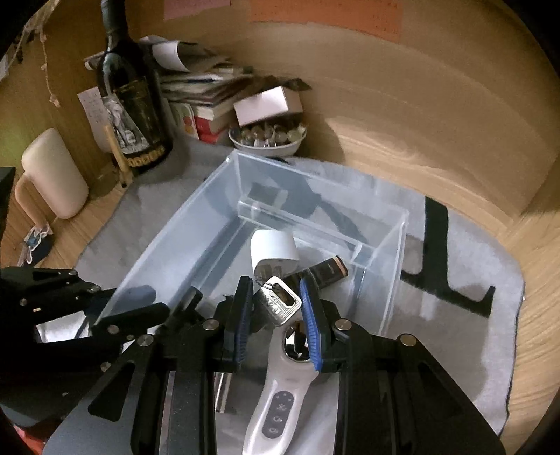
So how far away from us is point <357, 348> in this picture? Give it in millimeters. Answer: 65
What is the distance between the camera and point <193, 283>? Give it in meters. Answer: 0.190
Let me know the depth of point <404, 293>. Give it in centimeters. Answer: 18.6
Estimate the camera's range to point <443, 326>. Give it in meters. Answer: 0.160
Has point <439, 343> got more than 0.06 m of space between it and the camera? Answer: yes
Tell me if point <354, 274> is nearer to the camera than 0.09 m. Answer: no
